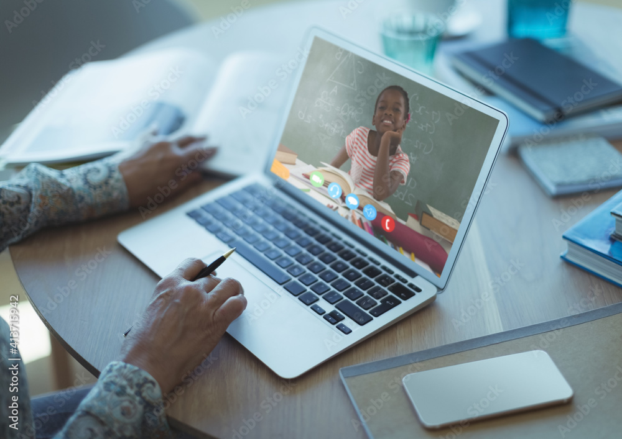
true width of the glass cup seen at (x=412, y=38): 83 millimeters
